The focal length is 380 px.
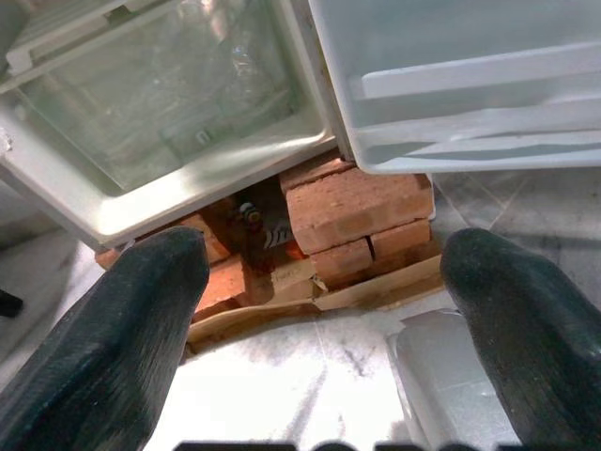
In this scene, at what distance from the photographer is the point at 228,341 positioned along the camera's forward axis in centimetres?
68.5

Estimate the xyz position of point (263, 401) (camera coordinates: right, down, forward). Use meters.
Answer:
(-0.060, 0.274, 0.600)

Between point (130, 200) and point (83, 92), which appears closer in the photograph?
point (83, 92)

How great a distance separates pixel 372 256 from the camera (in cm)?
60.6

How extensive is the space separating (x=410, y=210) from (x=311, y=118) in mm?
205

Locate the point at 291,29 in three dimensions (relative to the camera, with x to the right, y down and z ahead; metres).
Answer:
(-0.011, -0.225, 0.426)

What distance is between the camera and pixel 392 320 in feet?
2.021

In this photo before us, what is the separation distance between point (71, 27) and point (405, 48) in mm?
402

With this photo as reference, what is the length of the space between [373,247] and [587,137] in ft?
0.993

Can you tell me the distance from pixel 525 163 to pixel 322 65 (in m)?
0.235

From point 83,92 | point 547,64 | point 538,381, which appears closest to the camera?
point 538,381

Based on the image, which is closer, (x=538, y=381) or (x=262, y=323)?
(x=538, y=381)

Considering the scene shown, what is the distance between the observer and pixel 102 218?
59.8 cm

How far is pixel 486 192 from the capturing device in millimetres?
701

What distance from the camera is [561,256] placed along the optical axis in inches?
23.36

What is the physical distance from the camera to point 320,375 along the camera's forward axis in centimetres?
59.9

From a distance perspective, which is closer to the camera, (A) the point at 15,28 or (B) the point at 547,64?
(B) the point at 547,64

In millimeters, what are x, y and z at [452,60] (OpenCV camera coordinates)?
(137, -152, 340)

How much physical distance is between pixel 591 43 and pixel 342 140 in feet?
0.945

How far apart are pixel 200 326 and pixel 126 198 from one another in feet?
0.809

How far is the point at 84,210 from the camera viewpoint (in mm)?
570

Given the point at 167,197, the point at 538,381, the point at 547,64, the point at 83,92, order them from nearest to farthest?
the point at 538,381
the point at 547,64
the point at 83,92
the point at 167,197

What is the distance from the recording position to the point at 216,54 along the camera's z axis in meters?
0.520
